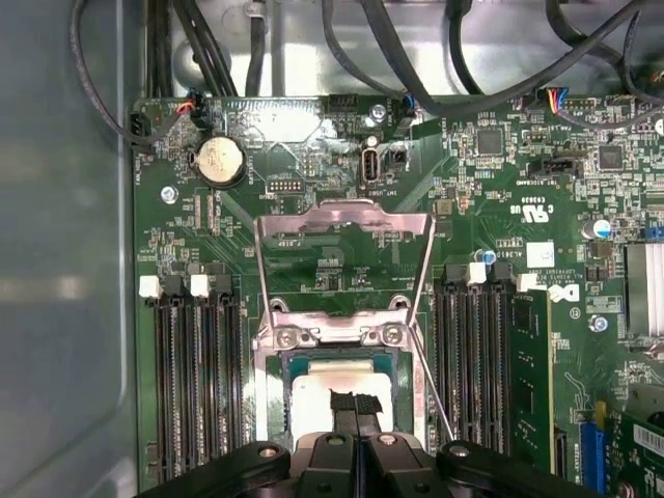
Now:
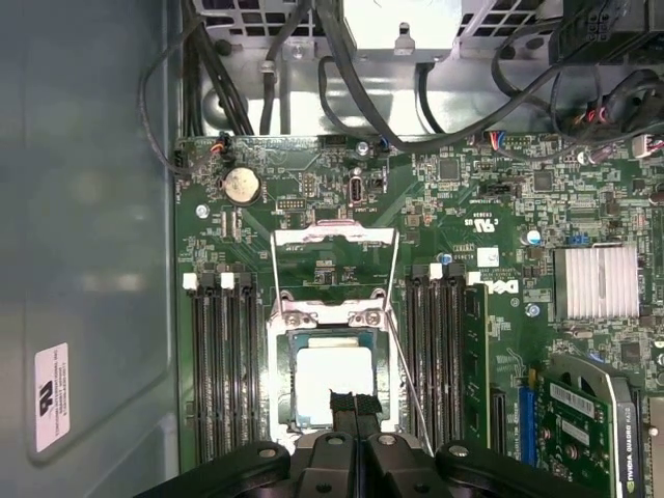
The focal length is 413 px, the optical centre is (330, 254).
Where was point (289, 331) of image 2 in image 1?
[283, 352]
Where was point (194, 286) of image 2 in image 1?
[155, 293]
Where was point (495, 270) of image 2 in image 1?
[549, 271]
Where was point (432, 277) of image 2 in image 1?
[471, 281]
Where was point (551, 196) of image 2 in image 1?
[621, 176]
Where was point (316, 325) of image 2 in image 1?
[318, 344]
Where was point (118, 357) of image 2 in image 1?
[26, 400]
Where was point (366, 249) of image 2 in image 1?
[383, 244]
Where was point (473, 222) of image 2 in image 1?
[521, 209]
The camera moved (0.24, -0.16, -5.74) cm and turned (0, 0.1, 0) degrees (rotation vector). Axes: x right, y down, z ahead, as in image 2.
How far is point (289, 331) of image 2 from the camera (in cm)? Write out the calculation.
Same point in image 1: (283, 352)
Lens distortion: small
Without the rotation = (283, 352) rotated by (0, -0.1, 0) degrees = (282, 352)
Shift in y = 352 − 331 = 21 px
Pixels from centre = 352 − 254 = 98 px
Depth = (focal length × move down − pixels from centre × move ahead) / shift = (413 × (-0.16) − 98 × (-5.74)) / 21 = (-66.08 − (-562.52)) / 21 = 496.44 / 21 = 23.6 cm
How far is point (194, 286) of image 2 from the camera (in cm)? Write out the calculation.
Same point in image 1: (155, 293)
Lens distortion: small
Without the rotation = (155, 293) rotated by (0, -0.1, 0) degrees = (154, 293)
Shift in x = 154 − 194 = -40 px
Pixels from centre = 154 − 330 = -176 px
Depth = (focal length × move right − pixels from centre × move ahead) / shift = (413 × 0.24 − (-176) × (-5.74)) / (-40) = (99.12 − 1010.24) / (-40) = -911.12 / (-40) = 22.8 cm
